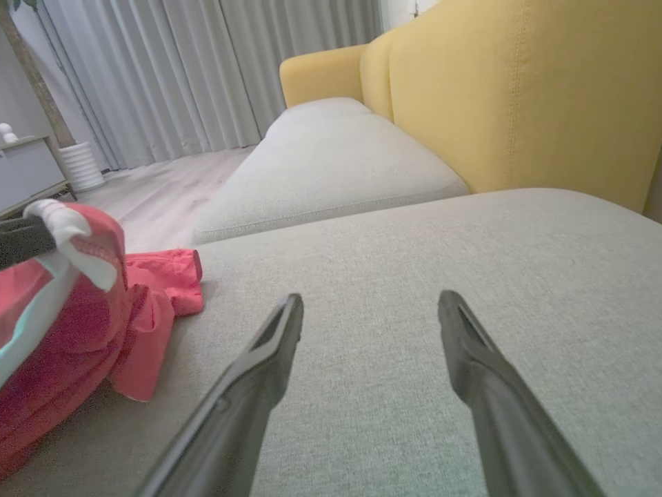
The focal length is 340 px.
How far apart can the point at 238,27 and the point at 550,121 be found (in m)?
3.577

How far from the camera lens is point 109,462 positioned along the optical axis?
0.195 m

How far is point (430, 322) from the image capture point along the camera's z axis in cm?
23.9

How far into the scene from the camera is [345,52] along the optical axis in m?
2.664

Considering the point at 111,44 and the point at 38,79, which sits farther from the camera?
the point at 111,44

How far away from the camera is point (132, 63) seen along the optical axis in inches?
136.85

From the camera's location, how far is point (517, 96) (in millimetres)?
530

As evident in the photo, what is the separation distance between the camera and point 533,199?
1.385ft

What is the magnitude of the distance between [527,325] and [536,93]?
0.457 m

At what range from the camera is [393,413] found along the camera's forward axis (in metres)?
0.185

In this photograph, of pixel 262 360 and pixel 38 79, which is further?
pixel 38 79

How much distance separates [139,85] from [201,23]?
854 millimetres

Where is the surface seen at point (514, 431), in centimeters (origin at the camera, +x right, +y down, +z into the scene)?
(3.3, 3.3, 5.6)

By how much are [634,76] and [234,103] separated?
142.51 inches

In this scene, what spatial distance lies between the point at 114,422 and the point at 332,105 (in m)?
2.139

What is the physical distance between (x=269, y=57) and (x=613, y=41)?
3501 millimetres

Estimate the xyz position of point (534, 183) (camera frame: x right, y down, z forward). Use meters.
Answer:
(0.359, -0.116, 0.574)

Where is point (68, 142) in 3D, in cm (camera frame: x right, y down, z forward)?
(-220.8, -88.8, 310.6)

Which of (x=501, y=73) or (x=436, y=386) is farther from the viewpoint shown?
(x=501, y=73)

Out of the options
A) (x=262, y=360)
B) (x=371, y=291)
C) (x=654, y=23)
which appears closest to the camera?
(x=262, y=360)

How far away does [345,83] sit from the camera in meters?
2.684

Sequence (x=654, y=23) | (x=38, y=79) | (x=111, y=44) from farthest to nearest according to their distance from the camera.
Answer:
(x=111, y=44)
(x=38, y=79)
(x=654, y=23)

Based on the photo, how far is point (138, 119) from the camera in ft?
12.073
